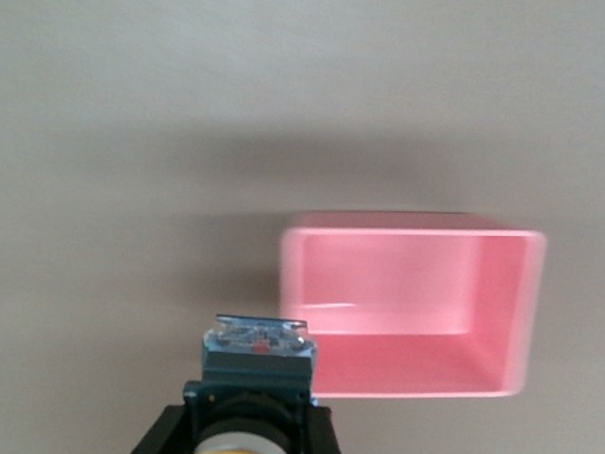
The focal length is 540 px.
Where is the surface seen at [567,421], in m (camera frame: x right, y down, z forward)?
(0.211, 0.155, 0.426)

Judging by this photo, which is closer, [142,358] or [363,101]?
[363,101]

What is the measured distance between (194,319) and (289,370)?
239mm

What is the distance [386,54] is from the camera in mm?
345

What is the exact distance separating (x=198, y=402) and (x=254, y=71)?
0.243m

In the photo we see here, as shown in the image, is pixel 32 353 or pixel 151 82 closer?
pixel 151 82

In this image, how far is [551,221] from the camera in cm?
38.2

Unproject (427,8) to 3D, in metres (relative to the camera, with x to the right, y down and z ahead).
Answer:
(0.078, -0.136, 0.339)

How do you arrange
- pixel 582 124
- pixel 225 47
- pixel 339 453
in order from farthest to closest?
pixel 582 124 > pixel 225 47 > pixel 339 453

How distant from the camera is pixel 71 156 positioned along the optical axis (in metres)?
0.348

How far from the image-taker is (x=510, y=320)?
1.120 ft

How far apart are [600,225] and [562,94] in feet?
0.323

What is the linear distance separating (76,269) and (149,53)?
156mm

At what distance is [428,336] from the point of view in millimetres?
397

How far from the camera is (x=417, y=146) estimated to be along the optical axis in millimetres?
362

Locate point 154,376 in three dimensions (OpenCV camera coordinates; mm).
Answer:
(-111, 112, 392)

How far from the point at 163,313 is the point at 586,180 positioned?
0.311 metres

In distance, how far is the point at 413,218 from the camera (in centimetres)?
34.4

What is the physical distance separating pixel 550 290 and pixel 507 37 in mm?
181

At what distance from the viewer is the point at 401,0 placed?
337 mm

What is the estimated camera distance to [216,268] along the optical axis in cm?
37.4

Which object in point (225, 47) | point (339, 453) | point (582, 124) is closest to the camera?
point (339, 453)
